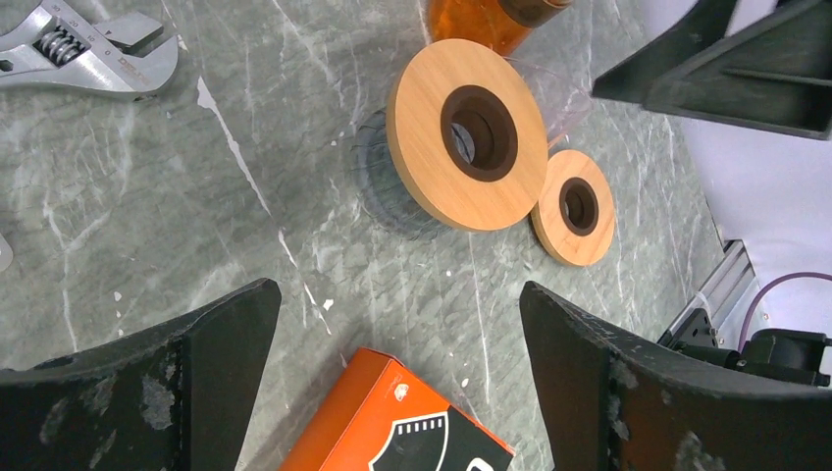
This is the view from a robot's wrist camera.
(1) Measure the sideways offset of the wrench at (62, 51) from the jaws.
A. left: 19.0 centimetres B. right: 19.0 centimetres
Solution: A.
(2) If I'm looking through this camera, how far away is the wrench at (62, 51)?
A. 47.8 centimetres B. 23.1 centimetres C. 33.2 centimetres
Solution: B.
